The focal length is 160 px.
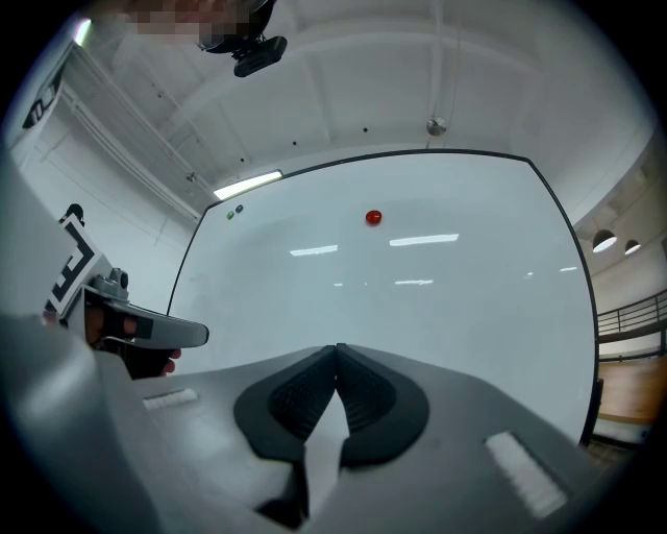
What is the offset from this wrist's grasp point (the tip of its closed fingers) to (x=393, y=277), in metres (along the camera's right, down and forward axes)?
(0.099, -0.034, 0.125)

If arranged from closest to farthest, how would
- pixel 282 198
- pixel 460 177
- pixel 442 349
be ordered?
pixel 442 349, pixel 460 177, pixel 282 198

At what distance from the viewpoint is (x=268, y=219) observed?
0.38m

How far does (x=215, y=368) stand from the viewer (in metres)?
0.27

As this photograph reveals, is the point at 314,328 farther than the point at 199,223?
No

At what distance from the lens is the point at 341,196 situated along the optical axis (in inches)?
12.89

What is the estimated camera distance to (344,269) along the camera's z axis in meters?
0.26

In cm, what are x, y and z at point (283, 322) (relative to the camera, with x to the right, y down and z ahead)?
(-8.6, 10.0, 26.0)

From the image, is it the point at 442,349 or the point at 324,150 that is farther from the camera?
the point at 324,150

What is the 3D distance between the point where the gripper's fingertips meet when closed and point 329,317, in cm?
13.6

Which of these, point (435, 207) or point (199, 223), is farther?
point (199, 223)

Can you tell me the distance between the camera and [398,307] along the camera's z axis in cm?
21.4

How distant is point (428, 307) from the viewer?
0.20 m

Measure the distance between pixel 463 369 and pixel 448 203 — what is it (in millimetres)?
274

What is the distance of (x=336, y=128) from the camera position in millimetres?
1790

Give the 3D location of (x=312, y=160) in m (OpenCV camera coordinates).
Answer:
(-0.307, -1.521, 2.017)

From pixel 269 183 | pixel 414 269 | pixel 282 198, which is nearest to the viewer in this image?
pixel 414 269

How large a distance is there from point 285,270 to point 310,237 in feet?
0.27

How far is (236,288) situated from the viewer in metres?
0.33

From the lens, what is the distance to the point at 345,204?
12.39 inches

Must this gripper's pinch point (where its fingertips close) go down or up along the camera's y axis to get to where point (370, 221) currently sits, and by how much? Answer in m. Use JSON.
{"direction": "up", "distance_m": 0.132}

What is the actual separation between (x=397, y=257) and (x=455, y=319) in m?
0.13

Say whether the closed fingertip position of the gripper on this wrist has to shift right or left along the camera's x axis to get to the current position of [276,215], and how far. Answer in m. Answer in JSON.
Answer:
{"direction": "left", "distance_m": 0.135}

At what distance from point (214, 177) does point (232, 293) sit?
3.58 m

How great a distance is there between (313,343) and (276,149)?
2.83 metres

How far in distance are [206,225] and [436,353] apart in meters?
0.76

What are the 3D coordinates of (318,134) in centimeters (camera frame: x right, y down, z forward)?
(-21.5, -188.3, 186.8)
